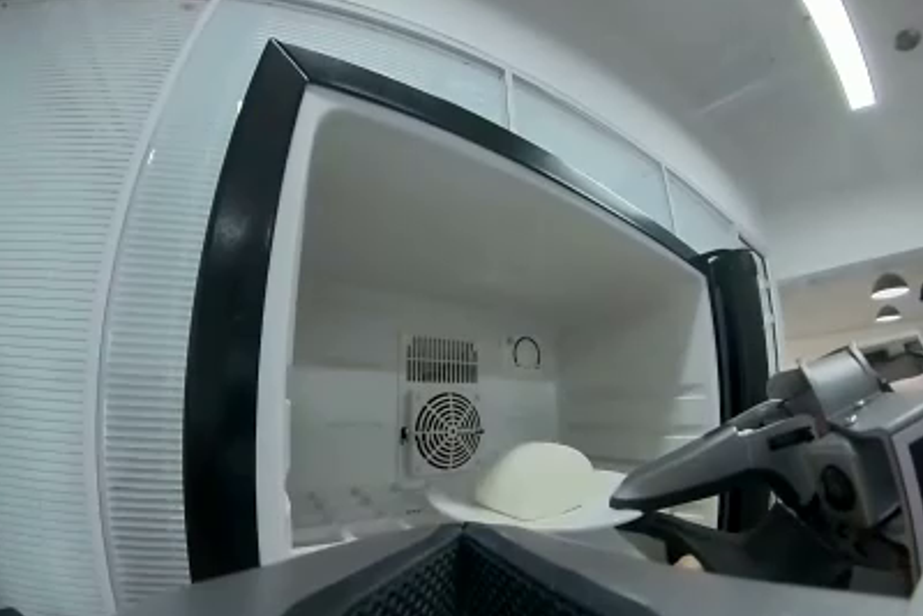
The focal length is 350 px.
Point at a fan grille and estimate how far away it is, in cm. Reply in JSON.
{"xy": [444, 430], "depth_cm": 34.6}
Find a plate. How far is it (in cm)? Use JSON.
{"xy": [596, 506], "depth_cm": 17.4}
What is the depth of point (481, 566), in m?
0.09
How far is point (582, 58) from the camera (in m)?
1.43
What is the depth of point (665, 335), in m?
0.33
